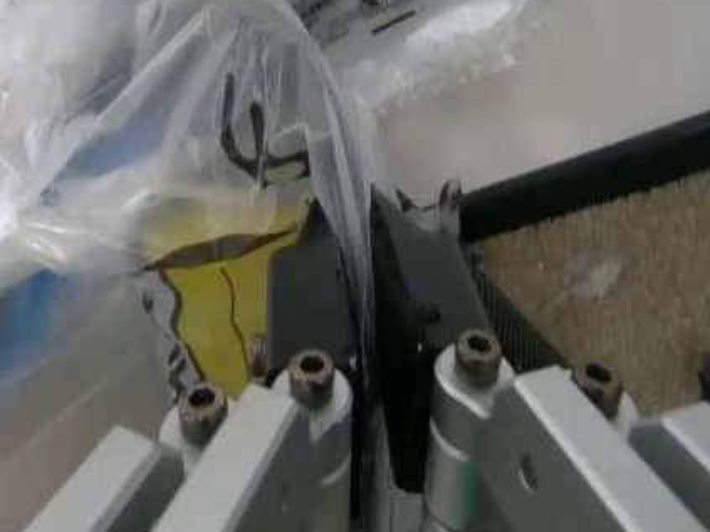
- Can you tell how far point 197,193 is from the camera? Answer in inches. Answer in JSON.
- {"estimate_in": 6.2}
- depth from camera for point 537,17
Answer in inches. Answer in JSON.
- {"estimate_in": 14.1}
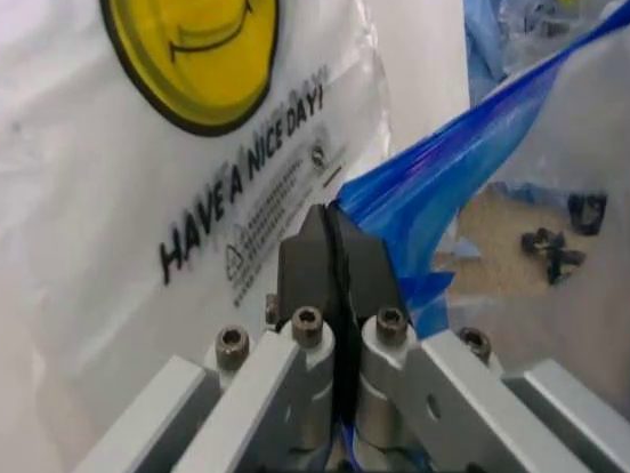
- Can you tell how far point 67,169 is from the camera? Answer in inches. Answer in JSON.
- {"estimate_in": 5.9}
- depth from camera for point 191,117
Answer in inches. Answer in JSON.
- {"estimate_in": 8.2}
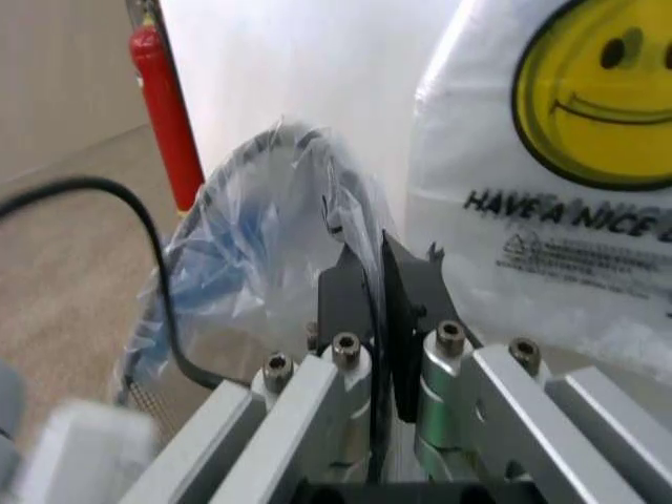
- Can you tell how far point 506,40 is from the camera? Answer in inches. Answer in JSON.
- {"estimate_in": 10.6}
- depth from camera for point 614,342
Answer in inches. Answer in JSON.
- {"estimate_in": 12.1}
